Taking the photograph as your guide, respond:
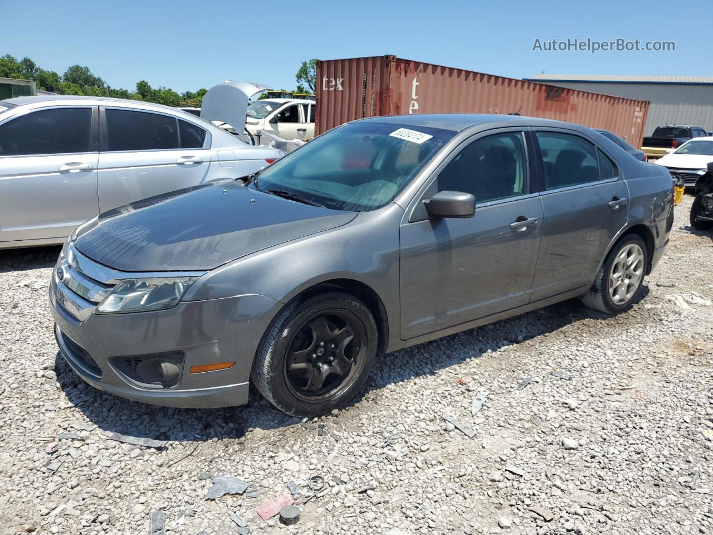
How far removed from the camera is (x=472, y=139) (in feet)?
11.7

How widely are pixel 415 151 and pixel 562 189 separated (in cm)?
124

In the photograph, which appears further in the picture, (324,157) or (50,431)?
(324,157)

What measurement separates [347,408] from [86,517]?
4.67 feet

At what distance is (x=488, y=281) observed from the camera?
3605mm

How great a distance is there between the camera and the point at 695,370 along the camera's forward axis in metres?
3.89

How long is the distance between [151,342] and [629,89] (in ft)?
164

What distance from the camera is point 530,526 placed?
2.39 metres

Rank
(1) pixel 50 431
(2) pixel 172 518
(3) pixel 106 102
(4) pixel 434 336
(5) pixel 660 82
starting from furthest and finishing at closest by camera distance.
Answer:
1. (5) pixel 660 82
2. (3) pixel 106 102
3. (4) pixel 434 336
4. (1) pixel 50 431
5. (2) pixel 172 518

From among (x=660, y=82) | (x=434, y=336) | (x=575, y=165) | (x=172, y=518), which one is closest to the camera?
(x=172, y=518)

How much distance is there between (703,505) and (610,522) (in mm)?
508

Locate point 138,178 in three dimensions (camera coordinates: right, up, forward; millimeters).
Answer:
(-2216, 909, 5590)

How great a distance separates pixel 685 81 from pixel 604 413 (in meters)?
48.0

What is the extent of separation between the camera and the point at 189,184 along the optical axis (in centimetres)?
588

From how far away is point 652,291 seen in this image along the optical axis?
5.59 m

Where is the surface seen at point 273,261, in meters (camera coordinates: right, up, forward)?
(-0.41, 0.03, 2.72)

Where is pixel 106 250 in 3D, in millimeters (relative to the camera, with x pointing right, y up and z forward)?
(-1313, 89, 2891)

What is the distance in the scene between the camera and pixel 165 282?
8.54ft

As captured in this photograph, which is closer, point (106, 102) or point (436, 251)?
point (436, 251)

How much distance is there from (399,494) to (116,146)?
4.59m

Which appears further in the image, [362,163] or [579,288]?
[579,288]

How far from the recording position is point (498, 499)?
8.38 feet

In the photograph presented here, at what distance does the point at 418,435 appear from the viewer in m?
3.01
